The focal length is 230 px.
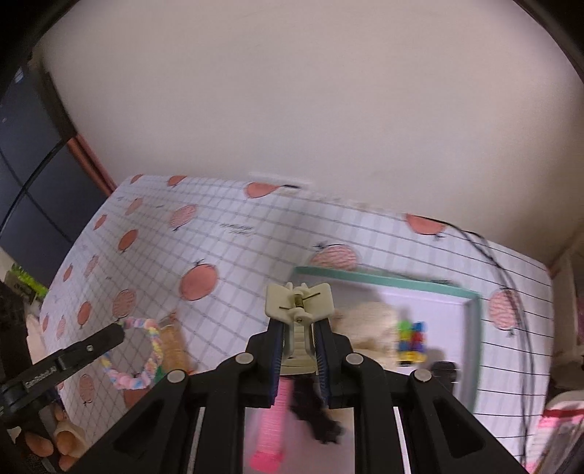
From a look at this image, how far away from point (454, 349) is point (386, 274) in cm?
13.1

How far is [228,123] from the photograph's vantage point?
1.318 feet

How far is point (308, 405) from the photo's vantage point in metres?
0.175

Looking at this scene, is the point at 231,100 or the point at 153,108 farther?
the point at 153,108

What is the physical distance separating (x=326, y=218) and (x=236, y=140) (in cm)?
28.7

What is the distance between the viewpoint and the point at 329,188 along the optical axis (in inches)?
17.85

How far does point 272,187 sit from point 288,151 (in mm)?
89

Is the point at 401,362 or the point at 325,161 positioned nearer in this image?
the point at 401,362

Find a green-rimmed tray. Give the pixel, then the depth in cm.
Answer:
(474, 321), 19.5 cm

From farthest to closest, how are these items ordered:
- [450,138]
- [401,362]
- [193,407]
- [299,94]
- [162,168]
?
[162,168]
[299,94]
[450,138]
[401,362]
[193,407]

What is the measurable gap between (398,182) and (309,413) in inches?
15.01

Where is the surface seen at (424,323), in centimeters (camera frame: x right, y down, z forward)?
(14.7, 7.5, 22.2)

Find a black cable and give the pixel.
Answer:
[511,291]

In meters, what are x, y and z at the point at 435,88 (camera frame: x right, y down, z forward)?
(0.188, -0.230, 0.194)

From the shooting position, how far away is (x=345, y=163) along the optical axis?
38.4cm

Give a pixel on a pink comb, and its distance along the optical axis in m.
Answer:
(270, 430), 0.159 m

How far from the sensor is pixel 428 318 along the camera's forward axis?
0.223 m

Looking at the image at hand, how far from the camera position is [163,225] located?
1.375ft

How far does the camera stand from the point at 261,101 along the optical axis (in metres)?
0.331

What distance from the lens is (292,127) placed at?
0.363m
